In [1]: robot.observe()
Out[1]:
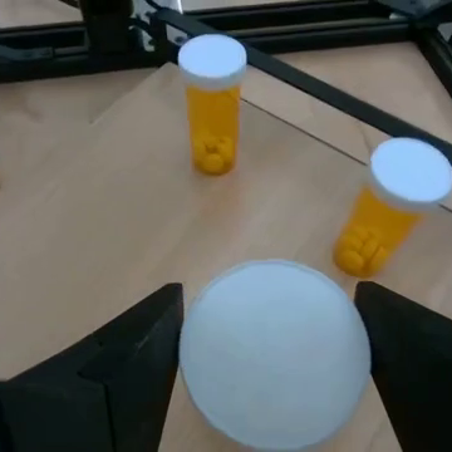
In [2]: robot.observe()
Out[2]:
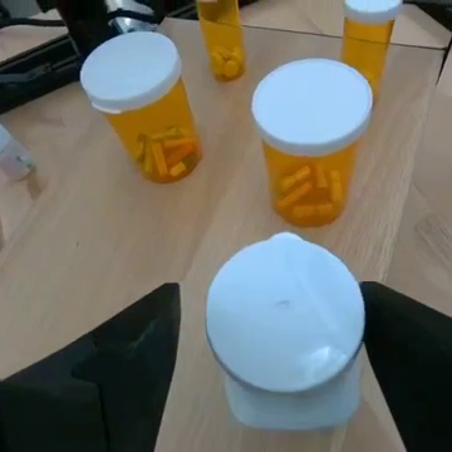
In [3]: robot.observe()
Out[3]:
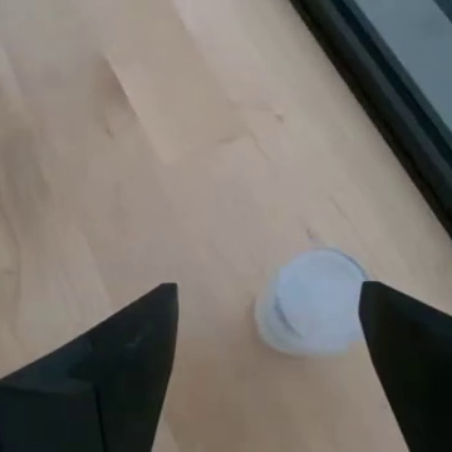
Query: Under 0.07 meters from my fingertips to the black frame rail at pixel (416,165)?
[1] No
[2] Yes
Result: 1
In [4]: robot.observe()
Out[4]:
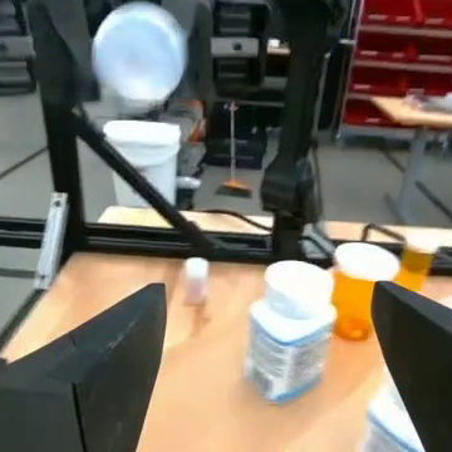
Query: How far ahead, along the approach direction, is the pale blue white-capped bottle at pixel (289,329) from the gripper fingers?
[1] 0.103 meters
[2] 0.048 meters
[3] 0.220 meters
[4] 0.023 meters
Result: 1
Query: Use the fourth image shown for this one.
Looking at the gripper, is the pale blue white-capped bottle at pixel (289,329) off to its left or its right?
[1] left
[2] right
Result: 2
